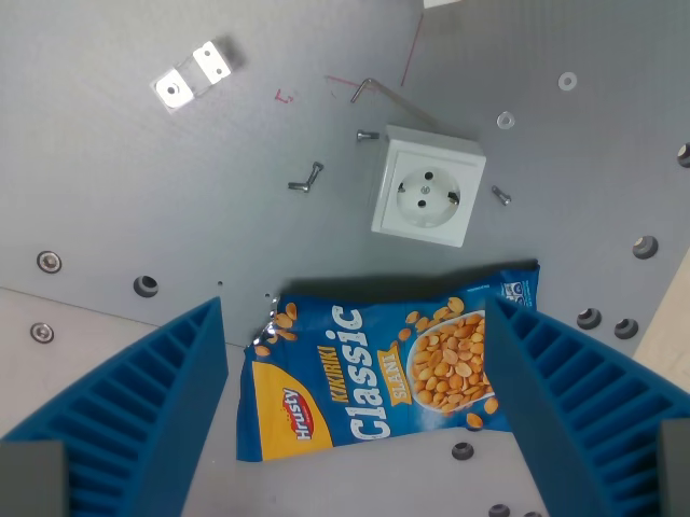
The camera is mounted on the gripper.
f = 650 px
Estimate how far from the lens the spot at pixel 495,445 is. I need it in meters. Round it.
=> About 0.56 meters from the camera.
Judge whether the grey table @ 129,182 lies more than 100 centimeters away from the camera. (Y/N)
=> N.
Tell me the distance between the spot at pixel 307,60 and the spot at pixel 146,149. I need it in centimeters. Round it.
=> 13 centimeters
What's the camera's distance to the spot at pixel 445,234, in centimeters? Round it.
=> The camera is 44 centimeters from the spot at pixel 445,234.
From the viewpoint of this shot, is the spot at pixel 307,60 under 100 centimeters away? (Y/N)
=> Y.
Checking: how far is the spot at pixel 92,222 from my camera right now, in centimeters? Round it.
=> Somewhere near 47 centimeters.
